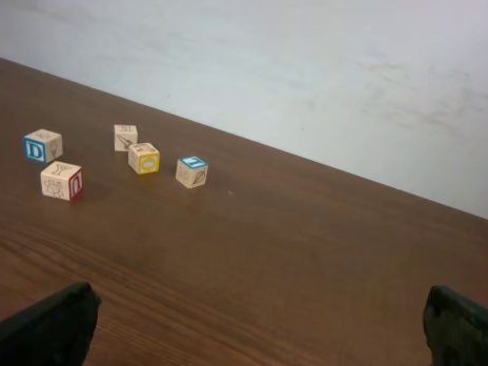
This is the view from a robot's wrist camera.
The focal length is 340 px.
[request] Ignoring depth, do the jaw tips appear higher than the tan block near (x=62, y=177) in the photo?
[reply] No.
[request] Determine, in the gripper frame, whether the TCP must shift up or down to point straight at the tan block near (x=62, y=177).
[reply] It's down in the gripper's frame.
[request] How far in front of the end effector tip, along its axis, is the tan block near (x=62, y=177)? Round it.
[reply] 0.26 m forward.
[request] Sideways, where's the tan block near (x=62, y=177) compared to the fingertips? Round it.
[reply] Probably 0.21 m to the left.
